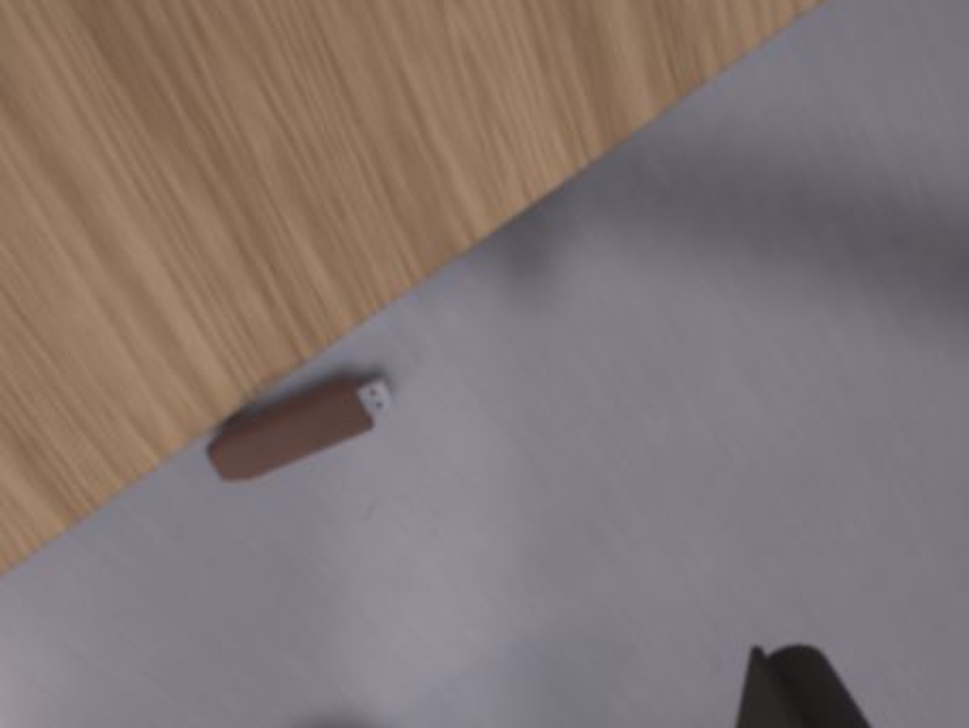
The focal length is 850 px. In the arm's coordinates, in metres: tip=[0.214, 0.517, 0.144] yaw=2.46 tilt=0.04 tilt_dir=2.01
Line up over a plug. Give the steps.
Plug: at (297, 430)
Going straight down, the gripper lands at: (367, 403)
Offset right in the picture ~ -0.016 m
Offset up in the picture ~ -0.005 m
Picture right, in the arm's axes = (cos(yaw), sin(yaw)) = (cos(2.46), sin(2.46)) = (-0.777, 0.630)
Picture up, in the arm's axes = (-sin(yaw), cos(yaw)) = (-0.630, -0.777)
Move = offset right * picture right + offset up * picture up = -0.016 * (-0.777, 0.630) + (-0.005) * (-0.630, -0.777) = (0.016, -0.006) m
New position = tip + move = (0.214, 0.517) + (0.016, -0.006) = (0.230, 0.511) m
Distance to move = sqrt(0.016**2 + (-0.006)**2) = 0.017 m
Already lined up (within 0.02 m)? 0.017 < 0.02, so yes
